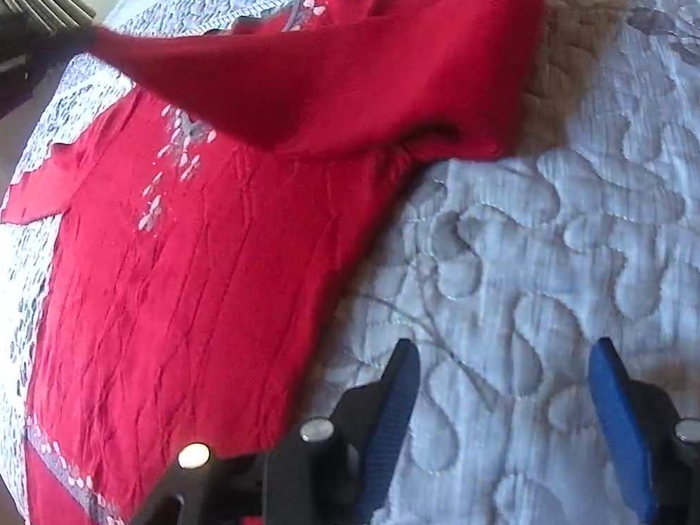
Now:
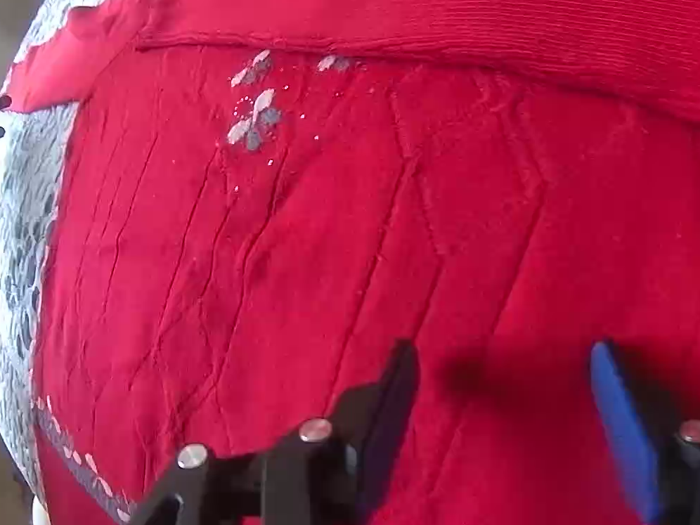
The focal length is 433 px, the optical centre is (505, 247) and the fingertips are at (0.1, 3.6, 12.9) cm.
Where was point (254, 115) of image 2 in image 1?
[150, 211]
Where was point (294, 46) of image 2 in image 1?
[171, 168]
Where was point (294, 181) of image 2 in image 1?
[163, 245]
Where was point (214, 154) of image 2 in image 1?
[132, 236]
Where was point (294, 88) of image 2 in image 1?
[169, 192]
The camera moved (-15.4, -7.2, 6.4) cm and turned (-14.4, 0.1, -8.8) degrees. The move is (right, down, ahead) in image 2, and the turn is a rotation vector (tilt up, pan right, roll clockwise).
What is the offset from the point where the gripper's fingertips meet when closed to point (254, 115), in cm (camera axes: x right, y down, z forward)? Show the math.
Same point in image 1: (150, 211)
Lens distortion: too large to triangulate
Depth by eye ≈ 17.7 cm
Right of the camera ≈ -12.2 cm
Down from the camera ≈ -6.4 cm
From the fingertips = (right, down, depth) − fingertips = (-12.2, -6.4, 17.7) − (0.1, 3.6, 12.9) = (-12.3, -10.0, 4.8) cm
If I closed now, would that point be between the fingertips? no
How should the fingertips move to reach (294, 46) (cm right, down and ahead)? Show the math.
Same point in image 1: (171, 168)
Lens distortion: too large to triangulate
Depth by eye ≈ 17.7 cm
Right of the camera ≈ -10.3 cm
Down from the camera ≈ -9.8 cm
From the fingertips = (right, down, depth) − fingertips = (-10.3, -9.8, 17.7) − (0.1, 3.6, 12.9) = (-10.4, -13.4, 4.8) cm
If I closed now, would that point be between the fingertips? no
